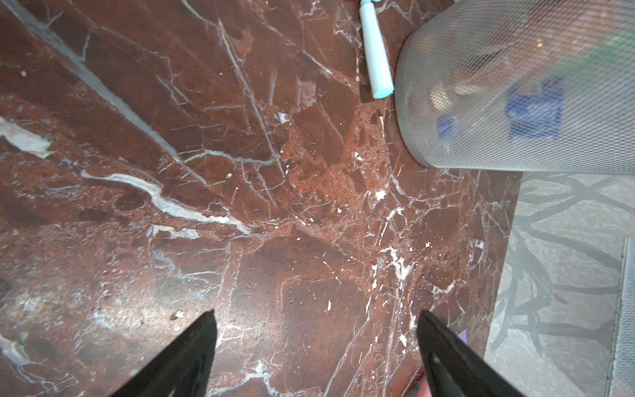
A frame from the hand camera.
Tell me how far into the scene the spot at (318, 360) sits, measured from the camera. 27.8 centimeters or so.
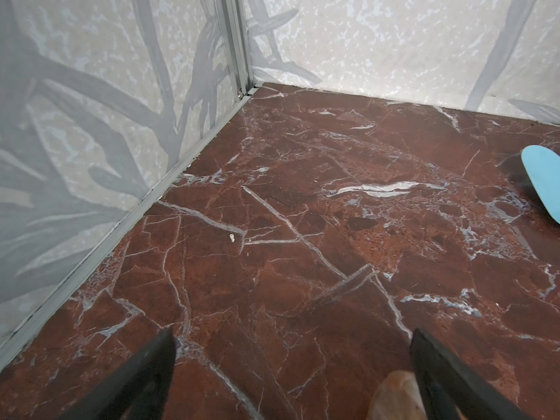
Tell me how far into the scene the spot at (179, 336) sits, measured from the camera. 17.2 centimeters or so.
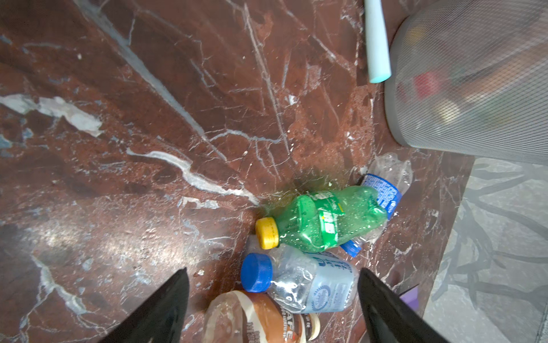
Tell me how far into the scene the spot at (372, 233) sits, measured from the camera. 27.5 centimeters or so.
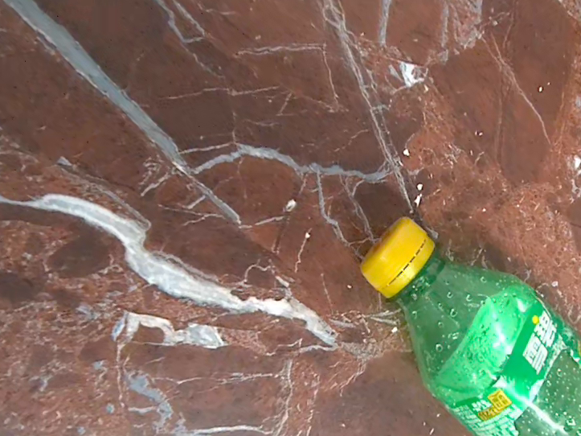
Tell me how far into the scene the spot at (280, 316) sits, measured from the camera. 22.3 centimeters or so.
